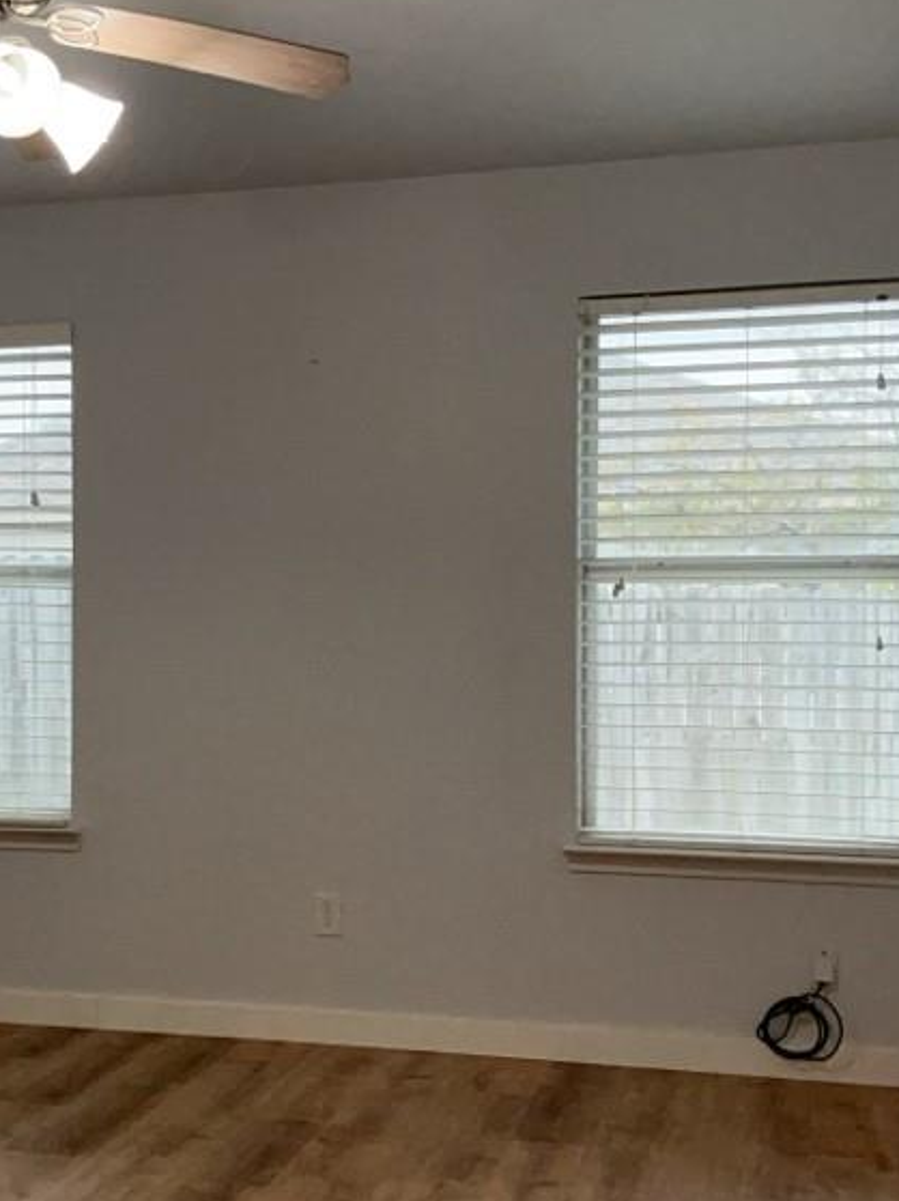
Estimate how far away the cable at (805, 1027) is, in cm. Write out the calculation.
Endpoints: (755, 1028), (845, 1028)
Actual size ≈ 23.2 cm
Apparent size = 845 − 755 = 90 px
Focal length ≈ 1720 px
Depth = focal length × actual size ÷ apparent size = 1720 × 23.2 ÷ 90 = 443.4 cm
